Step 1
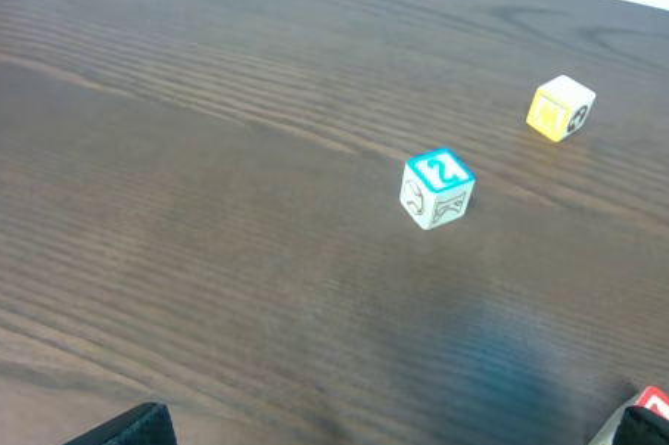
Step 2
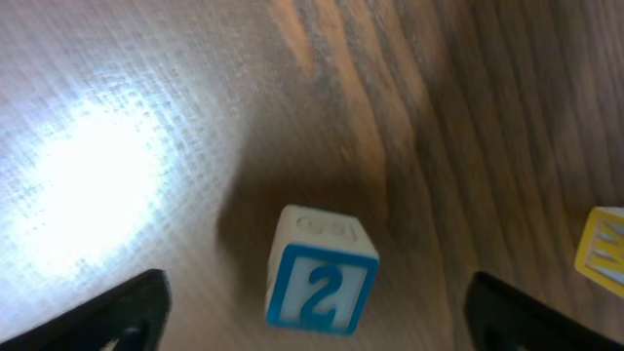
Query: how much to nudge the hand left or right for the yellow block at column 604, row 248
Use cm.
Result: 12.1 centimetres to the right
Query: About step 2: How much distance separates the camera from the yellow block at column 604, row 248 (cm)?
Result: about 13.0 centimetres
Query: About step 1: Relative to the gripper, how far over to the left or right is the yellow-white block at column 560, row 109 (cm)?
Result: 11.7 centimetres to the right
